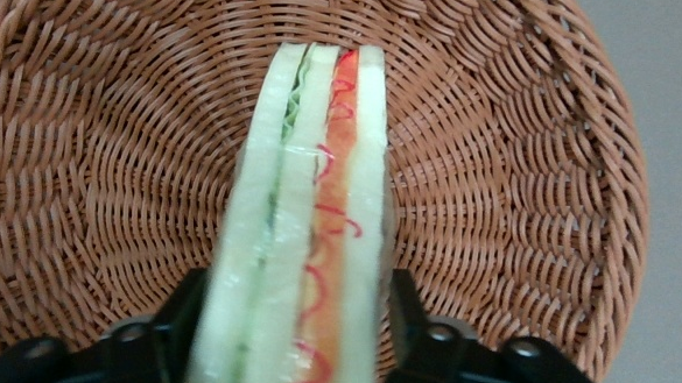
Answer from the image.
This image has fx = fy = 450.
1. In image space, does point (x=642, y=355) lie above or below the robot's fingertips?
In the photo, point (x=642, y=355) is below the robot's fingertips.
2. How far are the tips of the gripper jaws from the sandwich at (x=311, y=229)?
Distance is 35 mm.
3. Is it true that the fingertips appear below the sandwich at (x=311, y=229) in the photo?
Yes.
